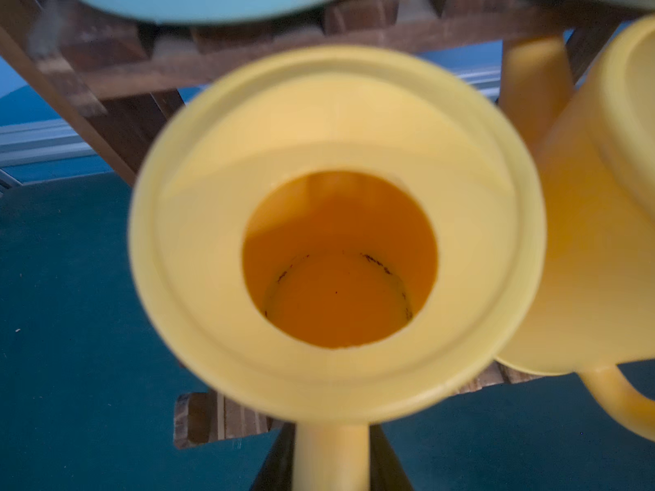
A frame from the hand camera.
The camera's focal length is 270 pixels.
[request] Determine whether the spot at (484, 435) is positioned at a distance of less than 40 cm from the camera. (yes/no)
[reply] Yes.
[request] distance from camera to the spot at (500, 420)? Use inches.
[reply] That's 10.4 in.
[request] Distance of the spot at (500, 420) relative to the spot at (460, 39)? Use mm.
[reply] Around 316 mm.
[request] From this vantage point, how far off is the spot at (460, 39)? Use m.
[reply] The spot at (460, 39) sits about 0.085 m away.
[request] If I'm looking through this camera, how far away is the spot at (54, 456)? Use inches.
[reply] Estimated at 10.5 in.
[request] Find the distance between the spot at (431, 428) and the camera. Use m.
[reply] Around 0.263 m.
